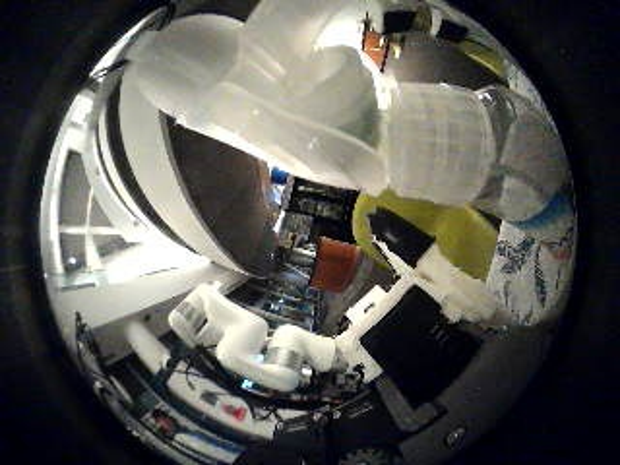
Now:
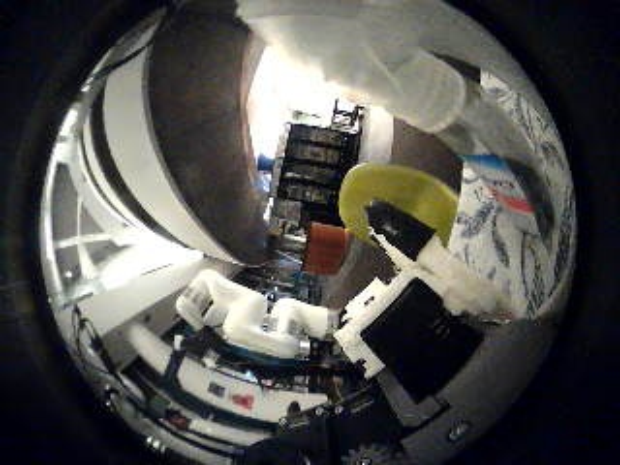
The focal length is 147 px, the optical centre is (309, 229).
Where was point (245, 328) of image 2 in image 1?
[240, 358]
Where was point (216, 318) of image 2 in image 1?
[210, 337]
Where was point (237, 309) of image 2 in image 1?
[233, 332]
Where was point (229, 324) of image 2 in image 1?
[223, 349]
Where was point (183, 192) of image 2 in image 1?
[193, 199]
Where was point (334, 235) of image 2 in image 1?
[344, 251]
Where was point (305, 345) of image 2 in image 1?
[306, 372]
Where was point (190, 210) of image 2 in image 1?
[200, 217]
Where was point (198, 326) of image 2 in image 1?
[190, 344]
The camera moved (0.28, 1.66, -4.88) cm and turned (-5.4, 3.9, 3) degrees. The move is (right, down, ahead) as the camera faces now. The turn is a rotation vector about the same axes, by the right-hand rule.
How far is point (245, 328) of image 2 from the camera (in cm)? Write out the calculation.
Same point in image 1: (240, 358)
Lens distortion: too large to triangulate
Depth by eye ≈ 28.7 cm
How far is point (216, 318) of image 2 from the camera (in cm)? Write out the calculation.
Same point in image 1: (210, 337)
Lens distortion: too large to triangulate
Depth by eye ≈ 35.0 cm
